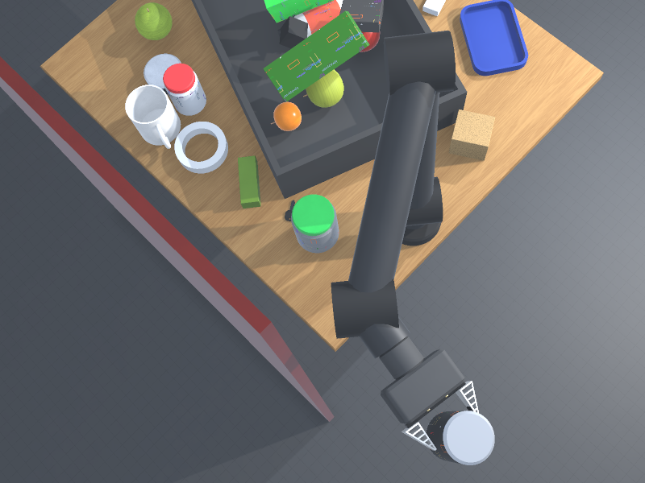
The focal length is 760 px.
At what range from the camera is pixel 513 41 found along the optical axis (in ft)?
5.295

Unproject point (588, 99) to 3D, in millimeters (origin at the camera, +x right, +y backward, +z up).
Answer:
(833, -2378, 446)

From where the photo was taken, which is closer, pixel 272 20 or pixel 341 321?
pixel 341 321

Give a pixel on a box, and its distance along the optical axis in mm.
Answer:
[365, 14], 1532 mm

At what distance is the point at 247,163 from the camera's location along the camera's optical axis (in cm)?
154.0

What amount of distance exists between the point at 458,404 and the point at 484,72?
0.973 m

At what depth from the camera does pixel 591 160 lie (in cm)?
231.4

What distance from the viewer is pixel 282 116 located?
60.50 inches

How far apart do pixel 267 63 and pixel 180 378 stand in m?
1.006

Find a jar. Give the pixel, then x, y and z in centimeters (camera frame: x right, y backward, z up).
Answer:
[184, 89], at (-27.7, -151.9, 30.5)

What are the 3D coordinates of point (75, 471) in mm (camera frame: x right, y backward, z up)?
(-698, -2140, -650)

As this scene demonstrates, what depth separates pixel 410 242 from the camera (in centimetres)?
147.1

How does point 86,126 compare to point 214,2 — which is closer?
point 214,2

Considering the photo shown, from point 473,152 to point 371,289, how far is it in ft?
1.754

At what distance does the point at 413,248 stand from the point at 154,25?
2.399 ft

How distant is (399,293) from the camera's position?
223.0 centimetres

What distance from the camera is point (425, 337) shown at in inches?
85.98

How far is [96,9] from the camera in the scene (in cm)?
262.0

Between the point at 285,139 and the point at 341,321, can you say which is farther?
the point at 285,139
